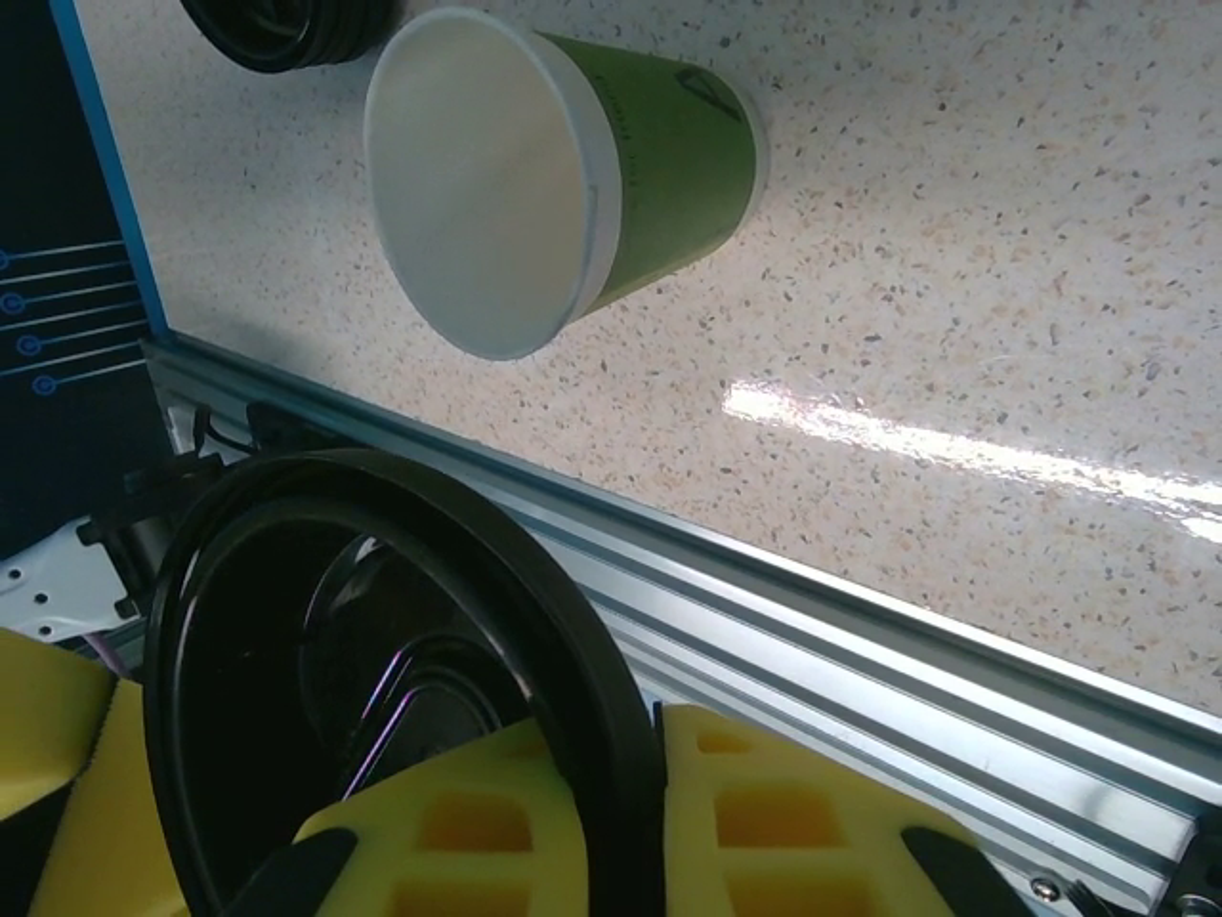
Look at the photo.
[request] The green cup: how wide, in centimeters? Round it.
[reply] Close to 11 cm.
